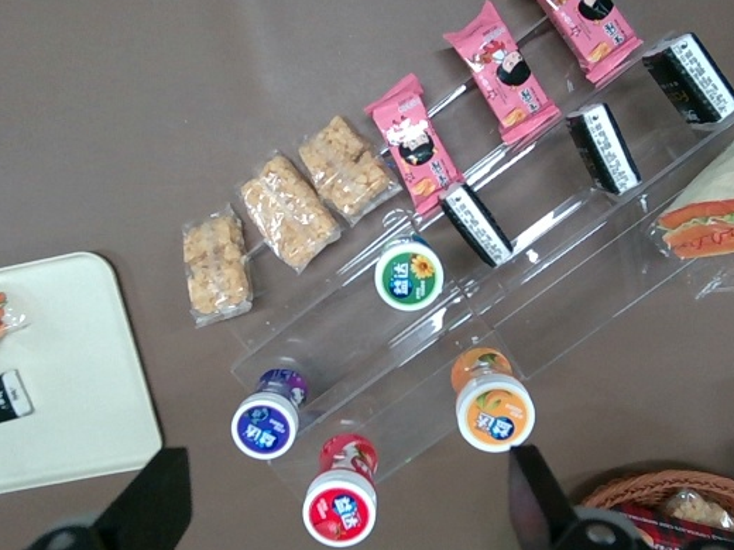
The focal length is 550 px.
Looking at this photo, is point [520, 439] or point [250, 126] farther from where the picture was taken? Point [250, 126].
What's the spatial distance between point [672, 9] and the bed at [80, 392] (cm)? No bed visible.
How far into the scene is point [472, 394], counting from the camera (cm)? 38.4 cm.
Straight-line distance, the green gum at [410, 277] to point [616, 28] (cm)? 30.4 cm.
